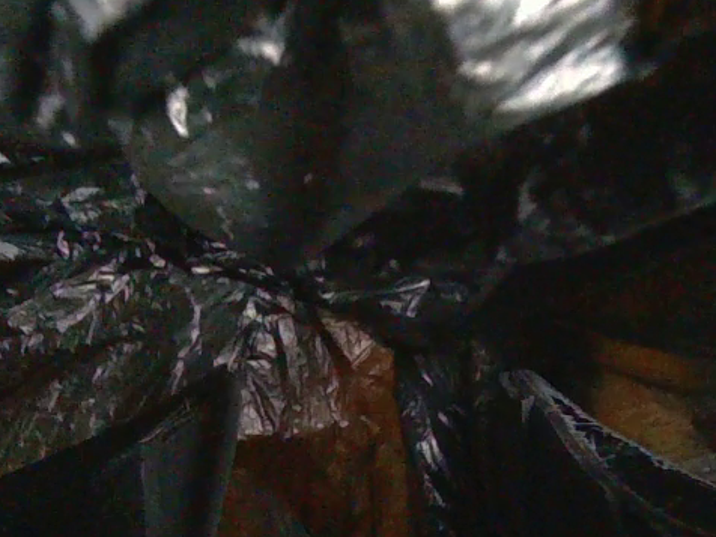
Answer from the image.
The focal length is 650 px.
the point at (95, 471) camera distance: 9.0cm
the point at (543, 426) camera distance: 11.3cm
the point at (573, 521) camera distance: 9.2cm
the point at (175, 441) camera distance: 11.1cm
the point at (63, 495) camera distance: 8.1cm
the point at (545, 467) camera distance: 11.1cm
